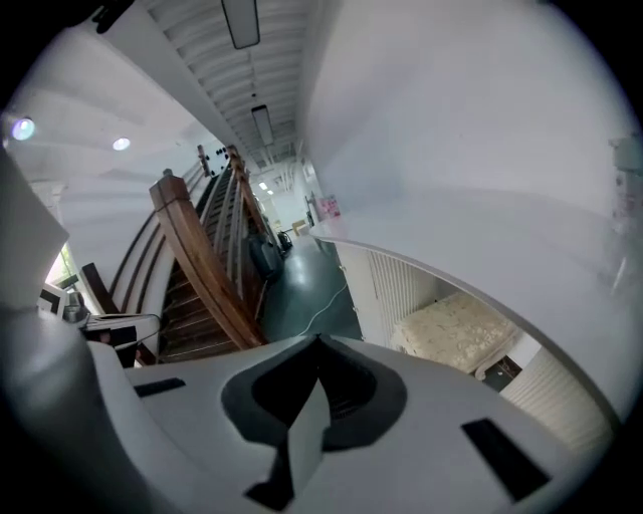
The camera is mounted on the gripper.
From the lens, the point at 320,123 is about 1.39m away.
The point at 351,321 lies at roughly 1.06m from the camera.
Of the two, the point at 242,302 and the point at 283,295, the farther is the point at 283,295.
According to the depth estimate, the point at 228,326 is 0.83m from the camera.
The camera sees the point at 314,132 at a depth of 1.54m.
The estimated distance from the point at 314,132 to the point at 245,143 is 1.43m.
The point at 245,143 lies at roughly 2.10m from the camera.
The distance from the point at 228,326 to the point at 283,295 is 0.94m.
